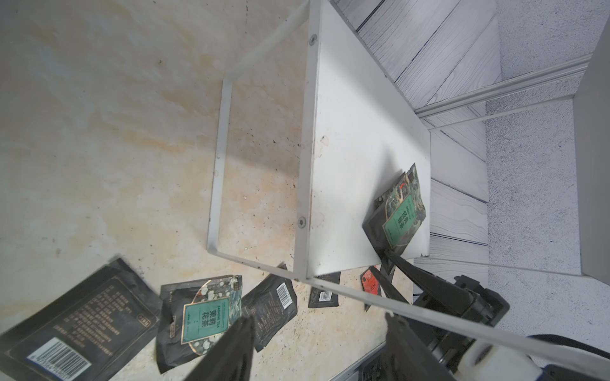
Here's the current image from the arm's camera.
Pixel x=523, y=252 or pixel x=195, y=305, farther from camera?
Answer: Pixel x=523, y=252.
Need depth of pixel x=300, y=294 from the camera. Give it in metres. Round it.
Answer: 0.36 meters.
What's the distance between pixel x=220, y=189 and pixel x=256, y=229 in metres? Round it.
Answer: 0.07 meters.
In terms of distance to the camera, which is greater: pixel x=256, y=229 or pixel x=174, y=143?
Answer: Pixel x=256, y=229.
Work out how far pixel x=220, y=189 is from the camera's viewpoint. Give it in metres. Round it.
Answer: 0.26 meters.
